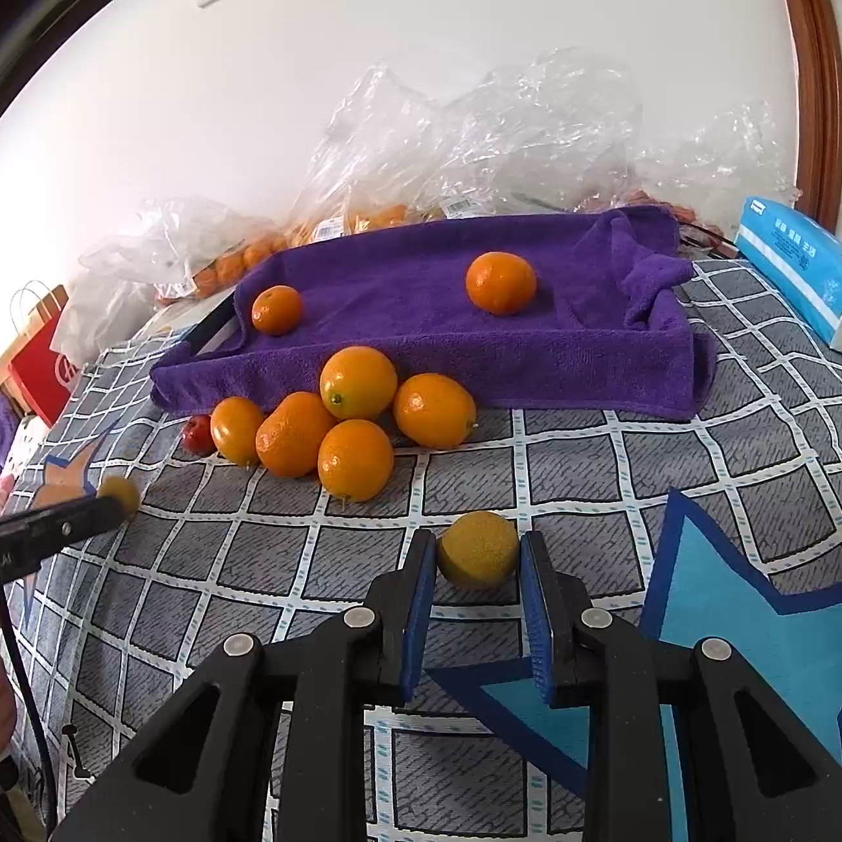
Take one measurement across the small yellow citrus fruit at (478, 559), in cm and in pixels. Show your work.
True size ≈ 2.3 cm
Edges: (478, 511), (478, 589)
Size in pixels = 589 - 511 = 78 px
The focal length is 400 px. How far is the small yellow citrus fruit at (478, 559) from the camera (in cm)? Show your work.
Depth = focal length * true size / size in pixels = 400 * 2.3 / 78 = 11.8 cm
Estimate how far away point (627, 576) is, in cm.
12.2
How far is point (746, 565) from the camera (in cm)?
11.4
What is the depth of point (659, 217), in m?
0.28
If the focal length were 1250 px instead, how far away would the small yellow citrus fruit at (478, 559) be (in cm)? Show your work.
Depth = focal length * true size / size in pixels = 1250 * 2.3 / 78 = 36.9 cm
